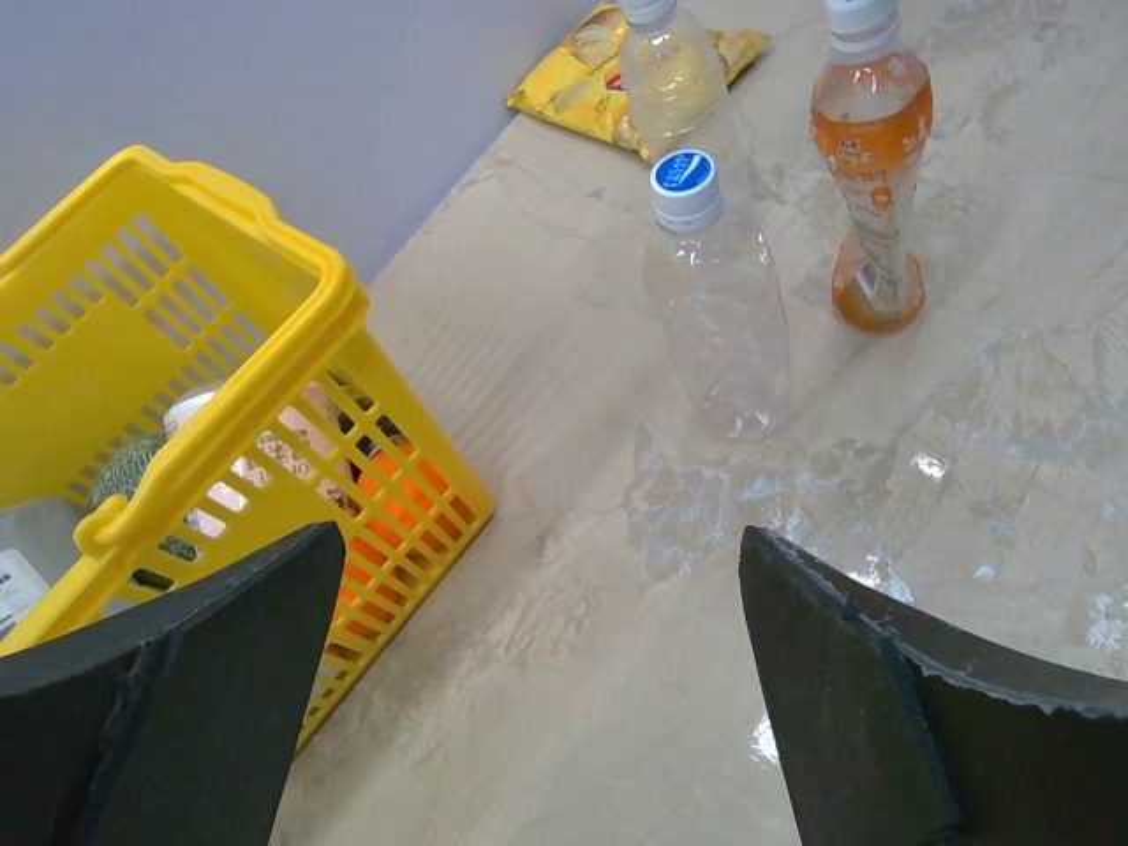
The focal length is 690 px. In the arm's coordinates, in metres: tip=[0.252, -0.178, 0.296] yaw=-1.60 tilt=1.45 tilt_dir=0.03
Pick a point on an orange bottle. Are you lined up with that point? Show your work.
Orange bottle: at (871, 104)
Going straight down, the gripper lands at: (760, 748)
Gap right in the image ~ 0.123 m
Gap up in the image ~ 0.248 m
Image right, in the arm's axes = (cos(yaw), sin(yaw)) = (cos(-1.60), sin(-1.60)) = (-0.029, -1.000)
Image up, in the arm's axes = (-sin(yaw), cos(yaw)) = (1.000, -0.029)
Move = gap right * image right + gap up * image up = 0.123 * (-0.029, -1.000) + 0.248 * (1.000, -0.029) = (0.244, -0.130) m
Target = tip + move = (0.252, -0.178) + (0.244, -0.130) = (0.496, -0.308) m
Length of the move = sqrt(0.244**2 + (-0.130)**2) = 0.276 m
Lined up (within 0.02 m)? 0.276 >= 0.02, so no
